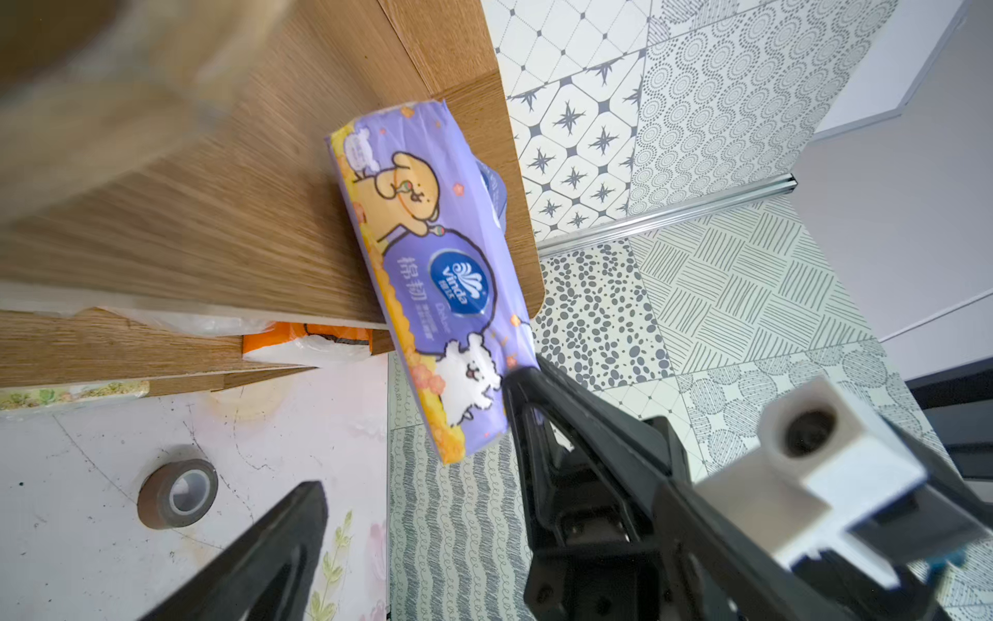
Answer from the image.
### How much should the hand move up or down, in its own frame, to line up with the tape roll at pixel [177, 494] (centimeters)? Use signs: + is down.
21.8

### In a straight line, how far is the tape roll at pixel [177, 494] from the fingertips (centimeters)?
40.4

